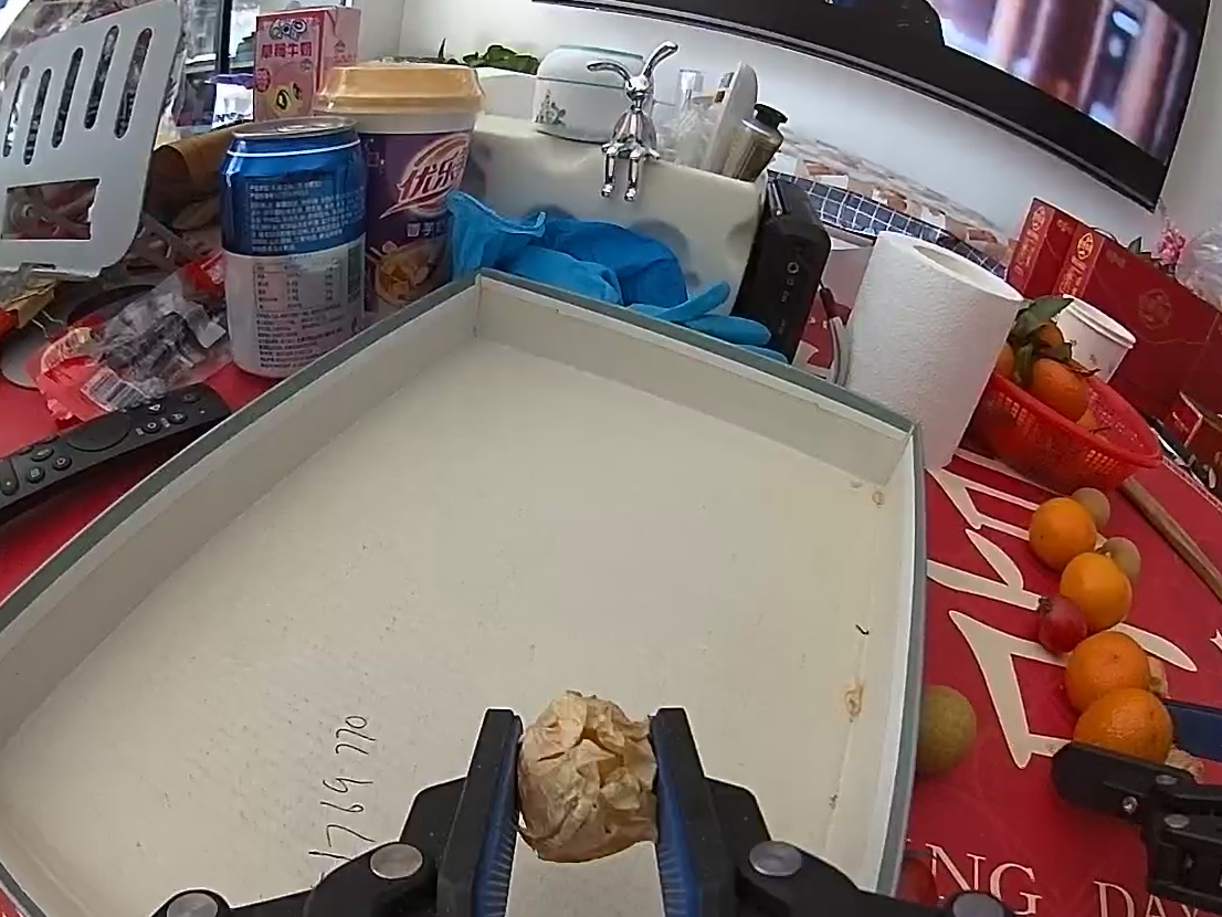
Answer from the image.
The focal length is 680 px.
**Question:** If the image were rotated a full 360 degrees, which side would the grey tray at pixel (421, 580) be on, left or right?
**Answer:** left

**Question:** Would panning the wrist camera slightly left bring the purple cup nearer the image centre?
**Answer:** yes

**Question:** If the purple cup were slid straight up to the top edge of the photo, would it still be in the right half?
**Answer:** no

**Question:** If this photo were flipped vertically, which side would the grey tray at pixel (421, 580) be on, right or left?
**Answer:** left

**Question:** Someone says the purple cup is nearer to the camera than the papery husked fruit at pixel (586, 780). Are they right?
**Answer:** no

